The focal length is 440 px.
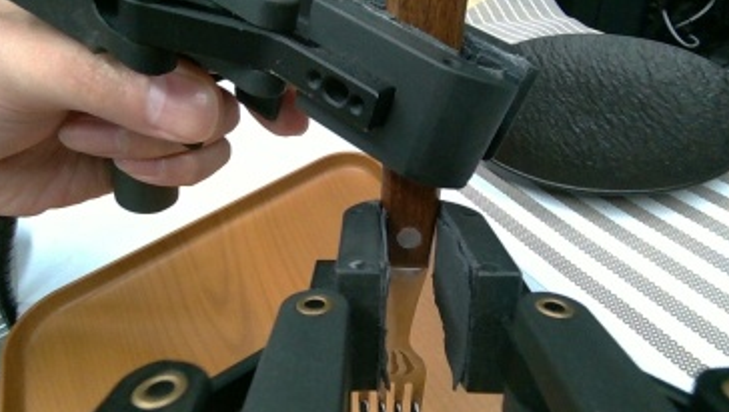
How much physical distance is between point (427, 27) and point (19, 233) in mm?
418

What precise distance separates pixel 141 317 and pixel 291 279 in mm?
98

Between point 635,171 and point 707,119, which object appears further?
point 707,119

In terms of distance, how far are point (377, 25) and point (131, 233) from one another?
0.321 metres

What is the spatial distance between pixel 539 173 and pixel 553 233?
4.1cm

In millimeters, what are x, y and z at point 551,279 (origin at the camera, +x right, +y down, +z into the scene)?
(110, 43, 254)

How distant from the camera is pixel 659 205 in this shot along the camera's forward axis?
0.918ft

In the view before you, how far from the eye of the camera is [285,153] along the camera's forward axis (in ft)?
1.243

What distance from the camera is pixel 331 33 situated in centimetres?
8.4

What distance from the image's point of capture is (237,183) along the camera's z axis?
0.361 meters

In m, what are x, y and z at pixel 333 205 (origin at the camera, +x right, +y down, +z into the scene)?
(-0.023, -0.001, 0.320)

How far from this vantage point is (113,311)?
28.3 cm

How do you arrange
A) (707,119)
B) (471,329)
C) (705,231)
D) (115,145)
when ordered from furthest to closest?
(707,119) → (705,231) → (115,145) → (471,329)

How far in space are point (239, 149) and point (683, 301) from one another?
343 mm

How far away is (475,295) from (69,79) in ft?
0.366

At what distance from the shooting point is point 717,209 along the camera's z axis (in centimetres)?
27.1

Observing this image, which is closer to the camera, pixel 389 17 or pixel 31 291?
pixel 389 17

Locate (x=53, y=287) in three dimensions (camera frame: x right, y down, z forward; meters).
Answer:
(-0.224, 0.058, 0.312)

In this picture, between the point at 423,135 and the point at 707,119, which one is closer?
the point at 423,135

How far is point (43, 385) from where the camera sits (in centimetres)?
25.4

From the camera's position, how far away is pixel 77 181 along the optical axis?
0.164 metres

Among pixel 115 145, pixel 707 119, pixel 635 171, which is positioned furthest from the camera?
pixel 707 119

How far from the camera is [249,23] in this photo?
0.088 m
